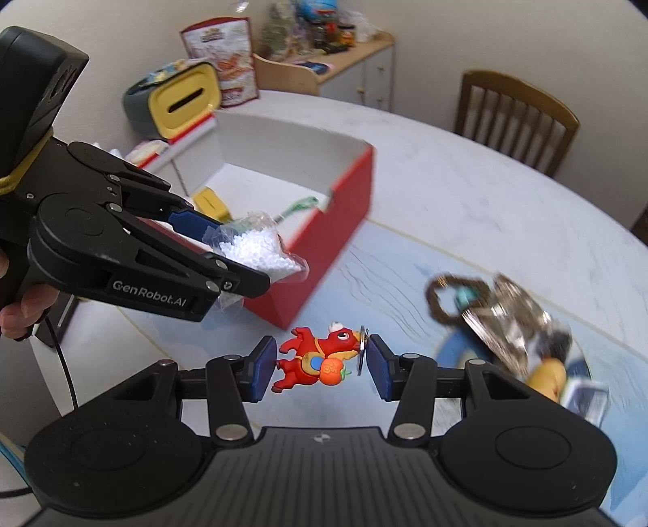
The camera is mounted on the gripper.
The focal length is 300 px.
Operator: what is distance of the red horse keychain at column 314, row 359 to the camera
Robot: 130 millimeters
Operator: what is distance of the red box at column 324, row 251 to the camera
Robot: 338 millimeters
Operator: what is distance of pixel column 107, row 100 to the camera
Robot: 481 millimeters
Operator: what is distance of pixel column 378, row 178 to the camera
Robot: 467 millimeters
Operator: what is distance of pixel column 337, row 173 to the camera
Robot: 395 millimeters
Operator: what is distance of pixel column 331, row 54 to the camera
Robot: 787 millimeters
